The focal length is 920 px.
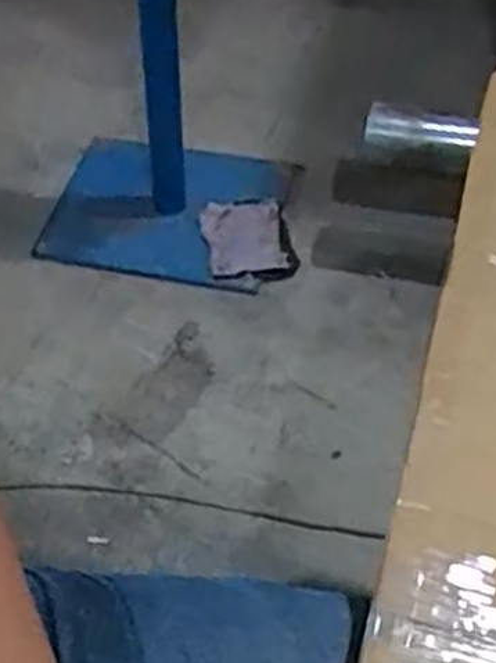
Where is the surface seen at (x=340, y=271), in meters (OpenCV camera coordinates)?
(0.169, -0.111, 1.774)

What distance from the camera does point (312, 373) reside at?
155.4 cm

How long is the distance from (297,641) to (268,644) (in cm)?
2.2

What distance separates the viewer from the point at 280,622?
53.7 cm

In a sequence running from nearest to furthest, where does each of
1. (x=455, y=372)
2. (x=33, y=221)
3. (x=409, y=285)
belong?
(x=455, y=372) → (x=409, y=285) → (x=33, y=221)

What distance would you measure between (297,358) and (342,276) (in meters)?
0.253

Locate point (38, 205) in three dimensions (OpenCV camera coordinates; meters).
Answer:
(-0.438, -0.261, 1.906)

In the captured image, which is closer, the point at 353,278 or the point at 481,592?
the point at 481,592

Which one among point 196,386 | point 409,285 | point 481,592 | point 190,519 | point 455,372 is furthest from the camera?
point 409,285

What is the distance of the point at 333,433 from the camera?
1.476 meters

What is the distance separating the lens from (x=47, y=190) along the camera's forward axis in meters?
1.929

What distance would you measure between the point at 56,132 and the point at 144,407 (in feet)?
2.551

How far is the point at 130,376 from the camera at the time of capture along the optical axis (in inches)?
61.31

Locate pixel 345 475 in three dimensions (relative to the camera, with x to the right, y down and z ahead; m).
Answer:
(0.148, 0.221, 1.436)

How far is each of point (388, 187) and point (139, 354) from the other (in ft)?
1.917

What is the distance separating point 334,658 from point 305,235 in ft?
4.753

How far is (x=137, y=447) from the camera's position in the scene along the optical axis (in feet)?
4.816

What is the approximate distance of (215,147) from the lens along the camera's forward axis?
2.045 meters

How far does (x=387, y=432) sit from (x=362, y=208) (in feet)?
1.784

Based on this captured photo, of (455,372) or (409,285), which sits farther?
(409,285)

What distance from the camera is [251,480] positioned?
4.696 feet

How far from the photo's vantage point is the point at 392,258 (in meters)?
1.778

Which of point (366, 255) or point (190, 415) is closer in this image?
point (190, 415)
